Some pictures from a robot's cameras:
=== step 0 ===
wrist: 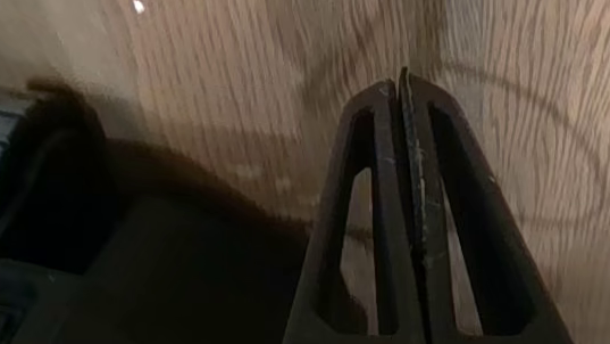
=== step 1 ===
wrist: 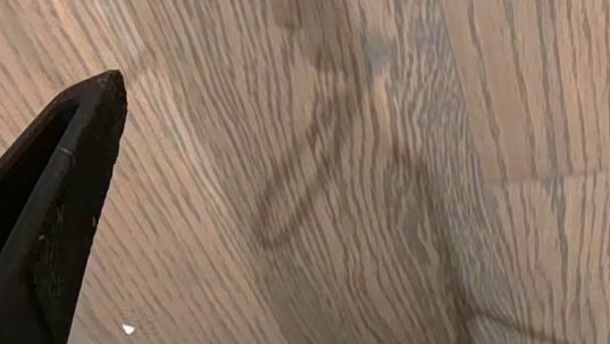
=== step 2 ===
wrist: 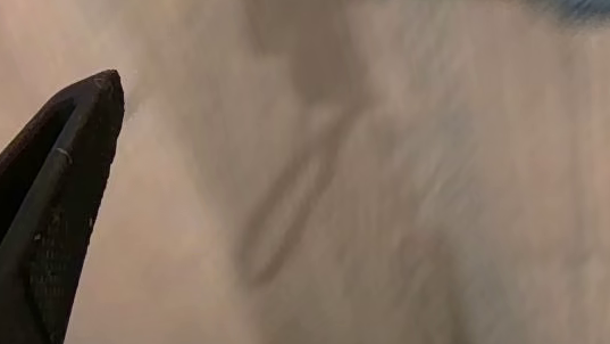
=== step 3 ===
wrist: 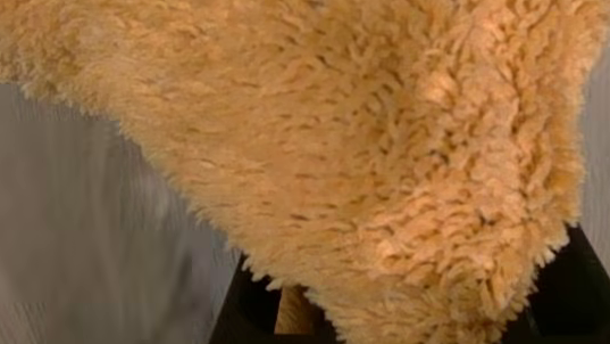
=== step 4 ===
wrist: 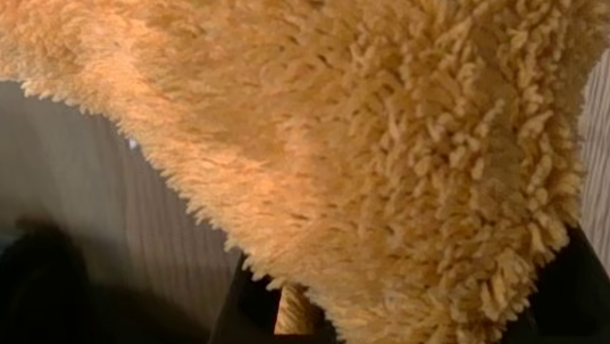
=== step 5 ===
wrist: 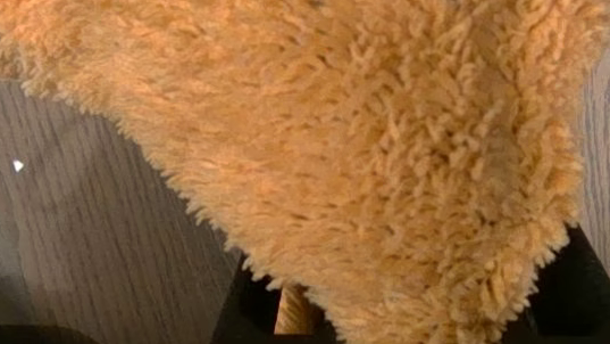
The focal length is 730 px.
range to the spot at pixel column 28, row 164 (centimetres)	49.9
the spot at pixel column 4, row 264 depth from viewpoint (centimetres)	53.7
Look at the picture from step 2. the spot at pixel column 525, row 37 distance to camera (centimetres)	22.6
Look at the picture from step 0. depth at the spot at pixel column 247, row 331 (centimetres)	47.4
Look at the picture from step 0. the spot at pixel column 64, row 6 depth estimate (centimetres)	49.0
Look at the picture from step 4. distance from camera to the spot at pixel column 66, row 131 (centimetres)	51.6
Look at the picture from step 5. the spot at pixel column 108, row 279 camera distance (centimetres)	53.9
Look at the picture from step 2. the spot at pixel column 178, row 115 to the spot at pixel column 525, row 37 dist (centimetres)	12.7
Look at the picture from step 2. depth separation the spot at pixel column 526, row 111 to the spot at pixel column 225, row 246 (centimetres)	7.5
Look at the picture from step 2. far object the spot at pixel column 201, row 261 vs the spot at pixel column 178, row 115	spot at pixel column 201, row 261
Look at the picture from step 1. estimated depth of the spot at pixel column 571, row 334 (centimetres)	37.6
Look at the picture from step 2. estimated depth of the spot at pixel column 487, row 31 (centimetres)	22.6
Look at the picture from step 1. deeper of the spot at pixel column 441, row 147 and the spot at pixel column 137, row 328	spot at pixel column 137, row 328
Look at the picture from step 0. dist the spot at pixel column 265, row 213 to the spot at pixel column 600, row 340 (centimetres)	31.5
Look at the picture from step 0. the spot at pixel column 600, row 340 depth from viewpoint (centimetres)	63.7
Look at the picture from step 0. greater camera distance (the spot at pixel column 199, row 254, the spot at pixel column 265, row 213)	spot at pixel column 265, row 213
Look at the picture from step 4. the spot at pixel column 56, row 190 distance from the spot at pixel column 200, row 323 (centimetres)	15.0
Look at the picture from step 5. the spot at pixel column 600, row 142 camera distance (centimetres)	47.9
